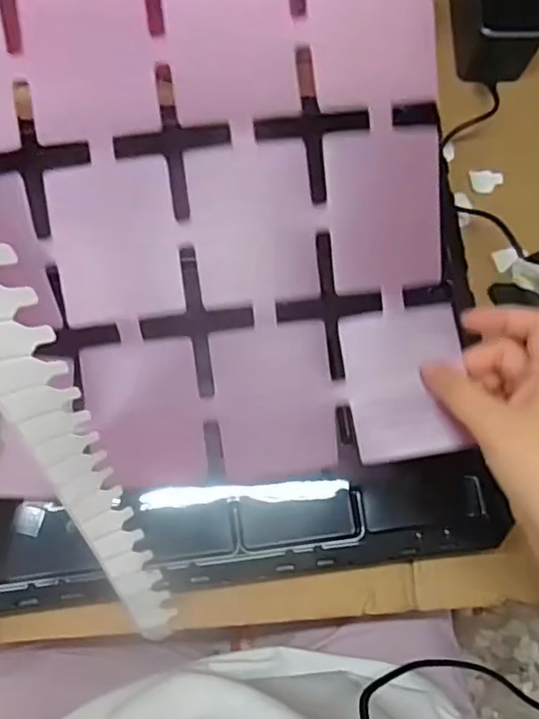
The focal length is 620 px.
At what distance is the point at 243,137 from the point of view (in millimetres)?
381

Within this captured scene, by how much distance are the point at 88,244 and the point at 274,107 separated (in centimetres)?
13.4

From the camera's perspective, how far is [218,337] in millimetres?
376

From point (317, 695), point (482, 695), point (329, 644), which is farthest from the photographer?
point (482, 695)

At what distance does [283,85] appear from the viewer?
386mm

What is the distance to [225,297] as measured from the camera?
375 mm

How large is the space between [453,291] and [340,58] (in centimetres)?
16.8

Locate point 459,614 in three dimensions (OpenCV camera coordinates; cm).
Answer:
(29.5, 39.9, 92.9)

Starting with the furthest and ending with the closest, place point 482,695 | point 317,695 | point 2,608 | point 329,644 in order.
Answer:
point 482,695, point 329,644, point 317,695, point 2,608

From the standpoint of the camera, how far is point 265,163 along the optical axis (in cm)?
38.2

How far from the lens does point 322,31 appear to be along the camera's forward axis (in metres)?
0.39

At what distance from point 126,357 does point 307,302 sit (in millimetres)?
114

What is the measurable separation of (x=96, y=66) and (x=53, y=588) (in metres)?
0.31

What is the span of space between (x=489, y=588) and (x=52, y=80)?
0.43m

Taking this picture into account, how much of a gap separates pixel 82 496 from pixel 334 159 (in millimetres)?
243

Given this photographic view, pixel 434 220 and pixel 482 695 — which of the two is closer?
pixel 434 220

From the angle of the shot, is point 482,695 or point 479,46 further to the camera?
point 482,695

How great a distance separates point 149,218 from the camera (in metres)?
0.37

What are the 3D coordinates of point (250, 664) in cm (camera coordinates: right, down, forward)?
(-1.6, 25.4, 48.3)

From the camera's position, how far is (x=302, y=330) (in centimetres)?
38.2

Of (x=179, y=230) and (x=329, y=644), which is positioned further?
(x=329, y=644)

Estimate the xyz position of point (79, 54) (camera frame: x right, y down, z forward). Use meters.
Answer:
(-0.111, -0.172, 0.379)

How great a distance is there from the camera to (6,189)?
36.5 cm
